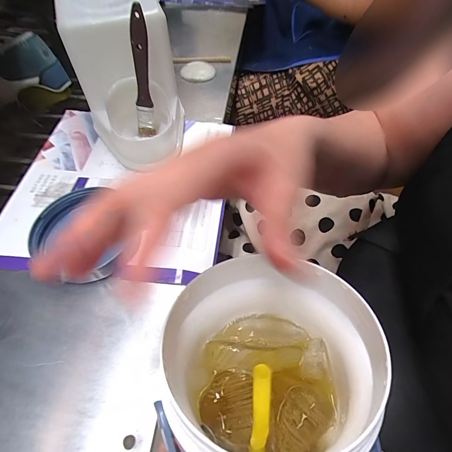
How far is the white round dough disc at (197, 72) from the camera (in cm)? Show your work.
Opposite edges: (179, 72), (215, 72)
Real size ≈ 7.4 cm
Size in pixels = 215 − 179 = 36 px
Focal length ≈ 300 px
Depth = focal length × real size ÷ size in pixels = 300 × 7.4 ÷ 36 = 61.7 cm
